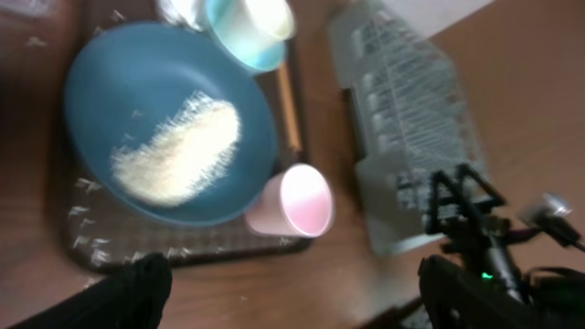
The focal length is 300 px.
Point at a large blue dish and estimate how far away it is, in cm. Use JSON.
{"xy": [141, 68], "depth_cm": 30.4}
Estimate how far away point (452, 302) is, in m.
0.078
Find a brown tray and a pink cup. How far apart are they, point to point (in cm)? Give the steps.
Brown tray: at (108, 236), depth ≈ 25.2 cm
Pink cup: at (291, 211), depth ≈ 30.9 cm
Gap in the image plane ≈ 15.6 cm
Depth gap = 30.9 − 25.2 = 5.7 cm
Straight-line distance = √(gap in the image plane² + depth gap²) = √(15.6² + 5.7²) = 16.6 cm
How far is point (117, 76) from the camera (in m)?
0.284
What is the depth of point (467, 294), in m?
0.070
